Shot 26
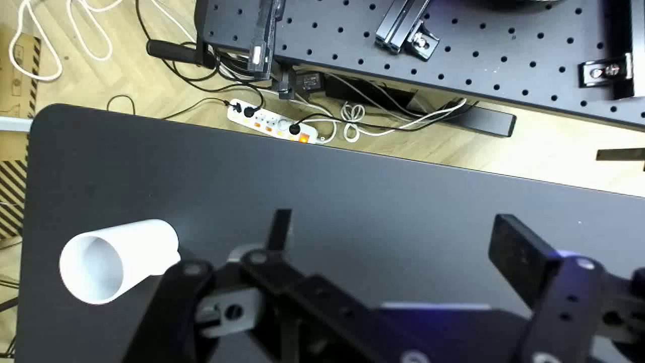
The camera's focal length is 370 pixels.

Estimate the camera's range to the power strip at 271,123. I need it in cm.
133.3 centimeters
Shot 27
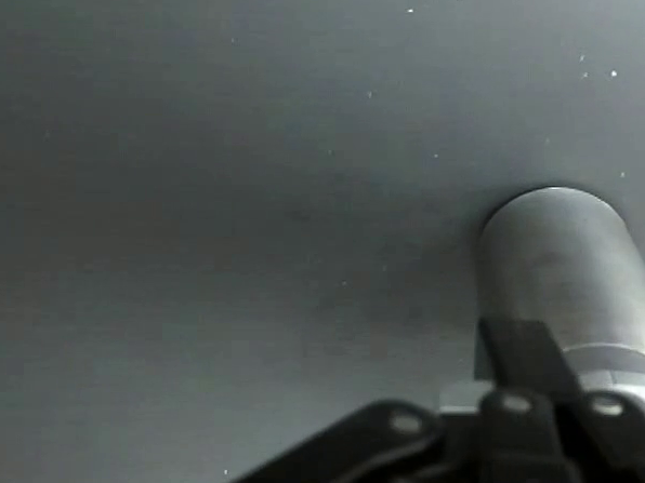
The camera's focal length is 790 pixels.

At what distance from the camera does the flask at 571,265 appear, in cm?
38.0 centimeters
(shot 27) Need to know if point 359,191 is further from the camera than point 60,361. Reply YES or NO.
NO
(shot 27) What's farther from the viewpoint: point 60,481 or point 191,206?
Point 60,481
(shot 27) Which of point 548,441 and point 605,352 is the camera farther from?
Point 605,352
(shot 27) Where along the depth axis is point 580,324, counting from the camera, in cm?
32.8 centimeters
